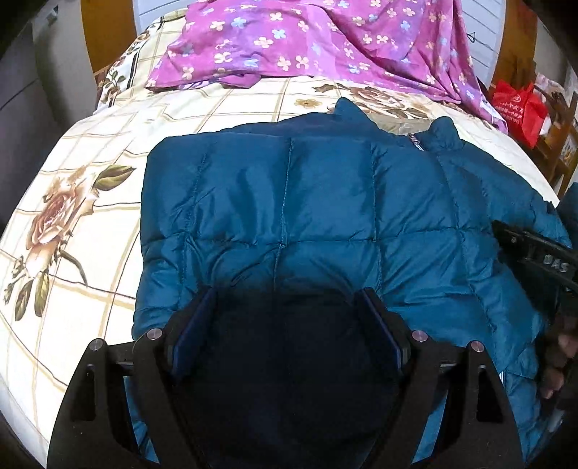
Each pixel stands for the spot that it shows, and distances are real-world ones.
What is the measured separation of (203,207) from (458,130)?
1.654 ft

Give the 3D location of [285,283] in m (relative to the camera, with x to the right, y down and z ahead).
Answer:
(0.000, 0.025, 0.117)

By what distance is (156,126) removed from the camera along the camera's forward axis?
0.929ft

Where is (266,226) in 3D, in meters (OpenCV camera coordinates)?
(-0.011, -0.006, 0.129)

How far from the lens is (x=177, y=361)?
6.2 cm

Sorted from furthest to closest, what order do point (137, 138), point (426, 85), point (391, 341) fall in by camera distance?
point (426, 85), point (137, 138), point (391, 341)

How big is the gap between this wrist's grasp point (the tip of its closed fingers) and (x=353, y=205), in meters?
0.07

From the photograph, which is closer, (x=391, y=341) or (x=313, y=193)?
(x=391, y=341)

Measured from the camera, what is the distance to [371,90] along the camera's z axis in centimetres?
39.4

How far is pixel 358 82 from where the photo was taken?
0.53 meters

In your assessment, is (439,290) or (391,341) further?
(439,290)

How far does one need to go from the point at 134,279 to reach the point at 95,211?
125 mm

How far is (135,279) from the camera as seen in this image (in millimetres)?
144

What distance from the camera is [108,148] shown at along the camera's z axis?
266 millimetres

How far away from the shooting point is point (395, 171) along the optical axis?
13.9 centimetres

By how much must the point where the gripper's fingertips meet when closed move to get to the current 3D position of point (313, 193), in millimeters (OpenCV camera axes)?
(17, -61, 5)

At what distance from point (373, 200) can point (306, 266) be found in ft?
0.20

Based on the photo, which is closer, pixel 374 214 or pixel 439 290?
pixel 439 290

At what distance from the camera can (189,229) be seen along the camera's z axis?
121 mm

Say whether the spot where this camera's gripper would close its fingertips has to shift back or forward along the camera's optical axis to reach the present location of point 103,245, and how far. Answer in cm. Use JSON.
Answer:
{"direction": "forward", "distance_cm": 3.0}

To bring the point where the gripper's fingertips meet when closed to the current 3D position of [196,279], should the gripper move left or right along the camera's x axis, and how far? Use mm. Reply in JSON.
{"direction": "left", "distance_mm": 49}

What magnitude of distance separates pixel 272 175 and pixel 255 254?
53 mm

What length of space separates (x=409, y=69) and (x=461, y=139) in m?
0.58

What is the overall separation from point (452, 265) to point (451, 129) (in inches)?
9.23

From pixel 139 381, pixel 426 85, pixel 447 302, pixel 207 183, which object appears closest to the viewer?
pixel 139 381

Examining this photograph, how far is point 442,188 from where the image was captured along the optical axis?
0.13 meters

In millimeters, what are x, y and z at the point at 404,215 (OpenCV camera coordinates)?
(74, -13, 124)
